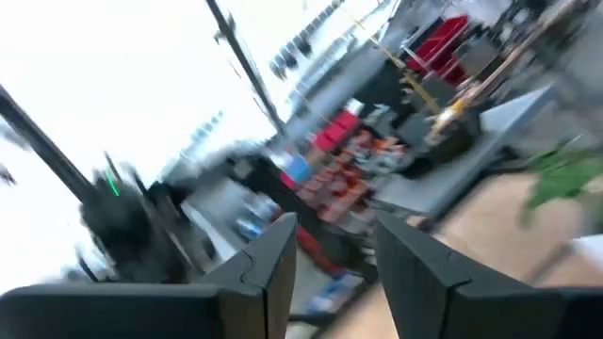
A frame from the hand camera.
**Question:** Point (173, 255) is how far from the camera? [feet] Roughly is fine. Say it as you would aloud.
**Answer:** one foot

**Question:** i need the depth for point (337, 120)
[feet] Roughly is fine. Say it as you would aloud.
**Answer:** eight feet

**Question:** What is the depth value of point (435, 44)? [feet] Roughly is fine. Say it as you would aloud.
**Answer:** thirteen feet

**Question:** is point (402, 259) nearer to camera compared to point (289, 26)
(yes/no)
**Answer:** yes

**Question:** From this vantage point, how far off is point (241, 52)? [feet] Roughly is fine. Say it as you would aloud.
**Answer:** eight feet

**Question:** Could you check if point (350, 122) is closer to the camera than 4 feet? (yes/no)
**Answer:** no

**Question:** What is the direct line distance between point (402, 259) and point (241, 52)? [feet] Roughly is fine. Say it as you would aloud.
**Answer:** nine feet

